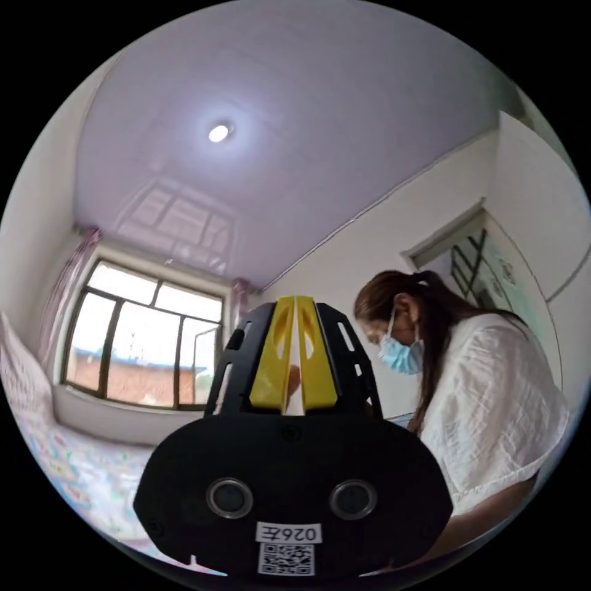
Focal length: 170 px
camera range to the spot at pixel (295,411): 191cm
